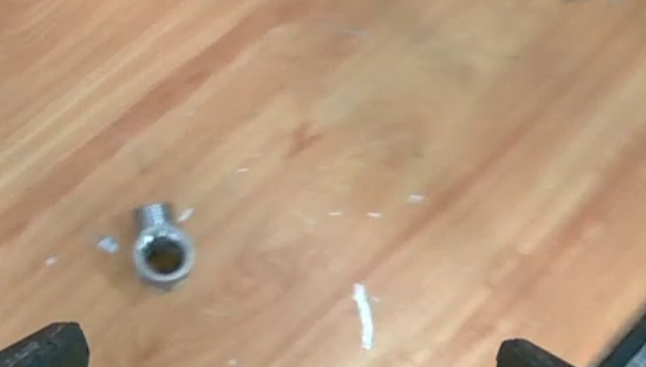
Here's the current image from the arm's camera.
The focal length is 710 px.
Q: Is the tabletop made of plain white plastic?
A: No, it has a brown wood-grain look.
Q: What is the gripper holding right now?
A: Nothing, it is empty.
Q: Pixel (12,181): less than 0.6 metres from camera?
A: yes
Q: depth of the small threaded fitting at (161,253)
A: It's about 0.325 metres away.
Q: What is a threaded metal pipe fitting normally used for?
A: Connecting pipes or hoses.
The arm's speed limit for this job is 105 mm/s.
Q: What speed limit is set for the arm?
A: 105 mm/s
